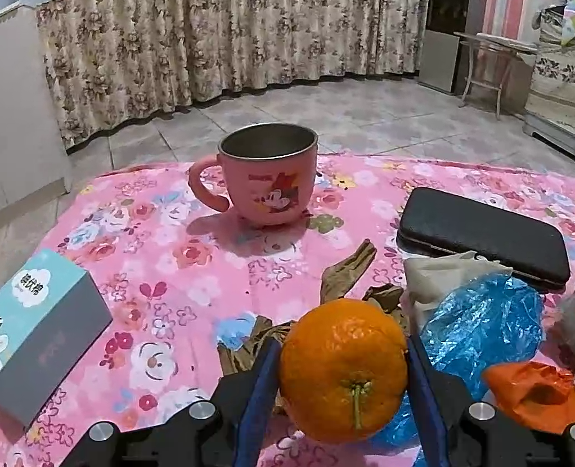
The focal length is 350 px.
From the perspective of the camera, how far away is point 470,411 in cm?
6.4

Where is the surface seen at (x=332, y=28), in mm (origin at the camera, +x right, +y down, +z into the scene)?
(273, -1516, 2243)

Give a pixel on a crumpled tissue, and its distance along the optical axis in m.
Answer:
[431,274], 0.202 m

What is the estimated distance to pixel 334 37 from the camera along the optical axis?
2.30 m

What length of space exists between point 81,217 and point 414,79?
3.00 meters

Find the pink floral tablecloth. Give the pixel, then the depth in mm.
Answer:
[161,263], 268 mm

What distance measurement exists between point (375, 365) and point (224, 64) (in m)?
2.33

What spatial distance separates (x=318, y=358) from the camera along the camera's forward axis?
9.6 centimetres

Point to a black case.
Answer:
[481,240]

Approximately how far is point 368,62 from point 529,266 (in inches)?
106.81

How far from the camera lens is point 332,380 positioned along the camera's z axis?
0.09 meters

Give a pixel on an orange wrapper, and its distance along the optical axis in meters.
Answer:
[543, 398], 0.111 meters

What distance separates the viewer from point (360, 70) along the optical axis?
2526 mm

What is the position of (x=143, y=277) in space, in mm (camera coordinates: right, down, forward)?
(-115, 32, 257)

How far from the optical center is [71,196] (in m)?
1.37

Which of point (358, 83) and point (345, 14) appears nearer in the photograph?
point (345, 14)

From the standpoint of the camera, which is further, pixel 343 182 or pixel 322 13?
pixel 322 13

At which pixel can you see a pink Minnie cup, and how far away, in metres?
[268, 178], 0.252 metres

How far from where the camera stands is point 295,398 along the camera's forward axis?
0.324 feet

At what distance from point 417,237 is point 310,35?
2.43 meters

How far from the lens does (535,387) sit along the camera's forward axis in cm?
11.2

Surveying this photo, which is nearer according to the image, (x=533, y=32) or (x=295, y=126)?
(x=295, y=126)
